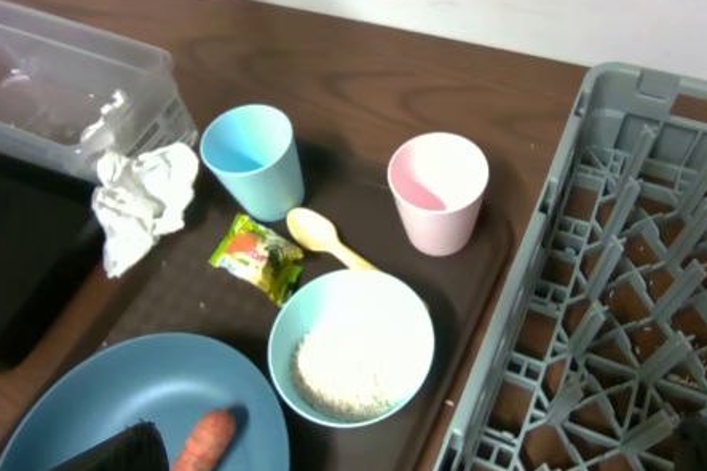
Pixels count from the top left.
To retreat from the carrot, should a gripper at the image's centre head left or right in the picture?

Right.

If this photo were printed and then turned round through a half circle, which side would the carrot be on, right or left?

Right.

